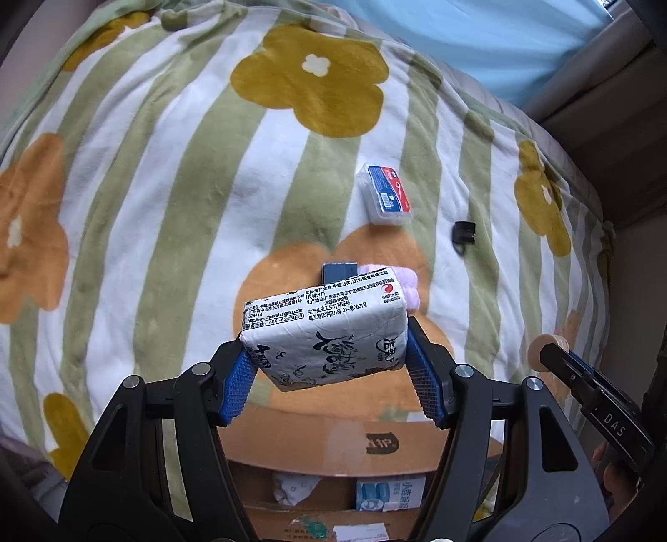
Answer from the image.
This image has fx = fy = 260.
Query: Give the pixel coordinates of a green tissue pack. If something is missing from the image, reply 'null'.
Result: null
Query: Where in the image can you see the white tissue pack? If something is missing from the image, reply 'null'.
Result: (325, 329)
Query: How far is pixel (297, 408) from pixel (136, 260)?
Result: A straight line from pixel (297, 408) to pixel (136, 260) would be 260 millimetres long.
